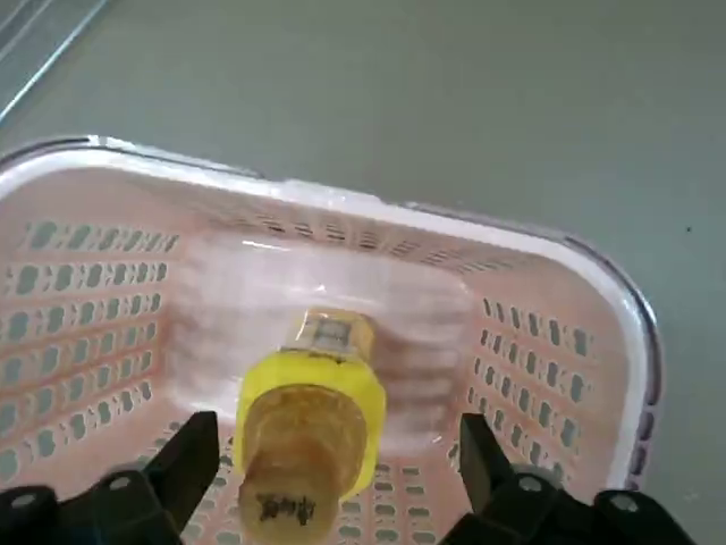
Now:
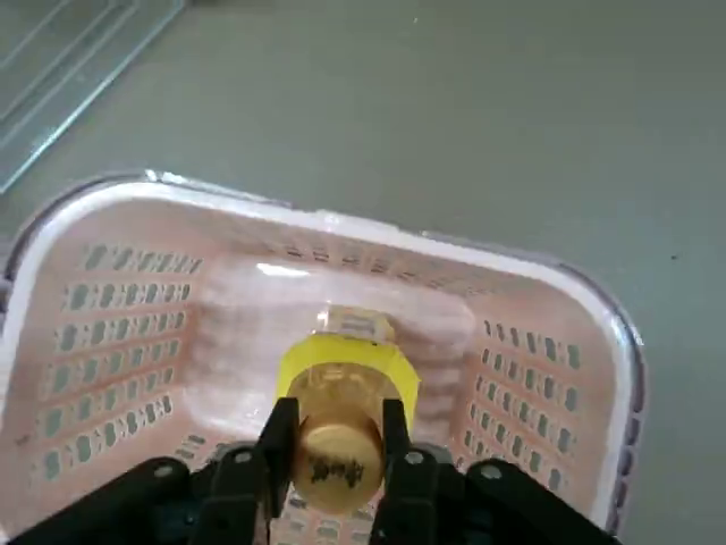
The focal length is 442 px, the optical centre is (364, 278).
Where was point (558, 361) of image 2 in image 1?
[563, 346]
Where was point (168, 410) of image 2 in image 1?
[147, 397]
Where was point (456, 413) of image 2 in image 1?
[453, 398]
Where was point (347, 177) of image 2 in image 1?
[335, 145]
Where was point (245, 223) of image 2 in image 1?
[209, 195]
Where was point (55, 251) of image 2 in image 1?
out of view
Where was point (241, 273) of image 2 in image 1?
[222, 250]
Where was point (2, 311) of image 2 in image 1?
out of view
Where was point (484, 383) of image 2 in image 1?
[483, 366]
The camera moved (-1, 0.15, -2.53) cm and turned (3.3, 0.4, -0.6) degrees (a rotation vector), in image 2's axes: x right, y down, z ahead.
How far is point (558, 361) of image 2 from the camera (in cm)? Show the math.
Same point in image 1: (563, 346)
Lens distortion: small
With the camera's turn undone = (563, 346) rotated by (-3.3, -0.4, 0.6) degrees = (561, 374)
Parallax in y = 374 - 361 = 13 px
Pixels from centre = 374 - 278 = 96 px
Depth = (focal length * move down - pixels from centre * move ahead) / parallax = (442 * 0.15 - 96 * (-2.53)) / 13 = (66.3 - (-242.88)) / 13 = 309.18 / 13 = 23.8 cm
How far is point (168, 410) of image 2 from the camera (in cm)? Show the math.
Same point in image 1: (147, 397)
Lens distortion: small
With the camera's turn undone = (147, 397) rotated by (-3.3, -0.4, 0.6) degrees = (138, 423)
Parallax in x = 138 - 168 = -30 px
Pixels from centre = 138 - 364 = -226 px
Depth = (focal length * move right - pixels from centre * move ahead) / parallax = (442 * (-1) - (-226) * (-2.53)) / (-30) = (-442 - 571.78) / (-30) = -1013.78 / (-30) = 33.8 cm
